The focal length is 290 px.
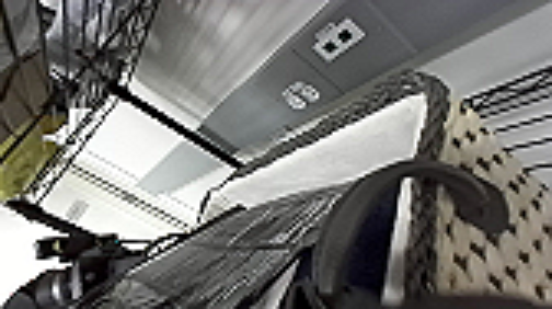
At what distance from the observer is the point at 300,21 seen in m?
0.438

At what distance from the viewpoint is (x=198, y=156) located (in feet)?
3.111

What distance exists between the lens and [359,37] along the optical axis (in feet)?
1.215

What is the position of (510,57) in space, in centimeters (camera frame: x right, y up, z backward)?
(32.0, 13.1, -37.5)

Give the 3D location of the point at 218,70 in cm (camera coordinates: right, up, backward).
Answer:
(-10.4, 18.2, -60.4)

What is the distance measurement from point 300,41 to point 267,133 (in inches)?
11.05

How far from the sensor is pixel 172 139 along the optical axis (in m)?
0.933

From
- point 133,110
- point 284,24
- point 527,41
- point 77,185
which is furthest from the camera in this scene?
point 77,185

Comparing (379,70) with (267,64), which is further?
(267,64)

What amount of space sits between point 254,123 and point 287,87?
164mm

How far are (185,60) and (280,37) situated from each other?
245 millimetres

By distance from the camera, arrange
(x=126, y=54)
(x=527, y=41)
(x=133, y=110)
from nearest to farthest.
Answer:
(x=527, y=41) < (x=126, y=54) < (x=133, y=110)

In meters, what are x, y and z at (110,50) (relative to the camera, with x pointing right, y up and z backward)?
(-0.253, 0.170, -0.458)

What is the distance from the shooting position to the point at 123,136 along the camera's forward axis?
1085 mm

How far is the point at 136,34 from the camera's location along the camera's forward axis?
1.732ft

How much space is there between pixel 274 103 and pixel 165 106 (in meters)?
0.398

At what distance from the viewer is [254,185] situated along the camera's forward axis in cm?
38.8

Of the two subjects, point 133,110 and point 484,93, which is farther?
point 133,110

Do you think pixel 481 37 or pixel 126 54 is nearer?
pixel 481 37

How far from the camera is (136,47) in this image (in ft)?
1.855

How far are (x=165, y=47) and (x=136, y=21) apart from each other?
0.372ft

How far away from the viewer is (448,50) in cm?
39.6

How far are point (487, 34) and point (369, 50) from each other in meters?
0.147
